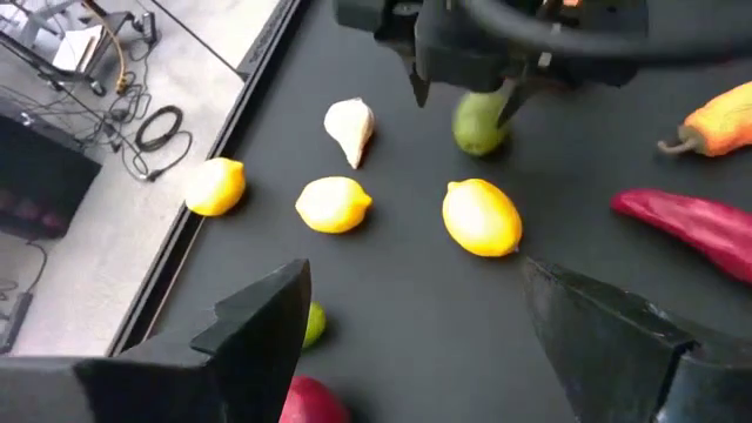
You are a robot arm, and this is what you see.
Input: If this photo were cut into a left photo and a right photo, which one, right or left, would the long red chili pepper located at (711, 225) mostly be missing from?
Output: left
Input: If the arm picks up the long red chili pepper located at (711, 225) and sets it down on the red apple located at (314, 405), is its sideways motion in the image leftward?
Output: yes
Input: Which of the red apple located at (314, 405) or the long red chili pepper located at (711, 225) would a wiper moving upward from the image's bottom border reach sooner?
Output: the red apple
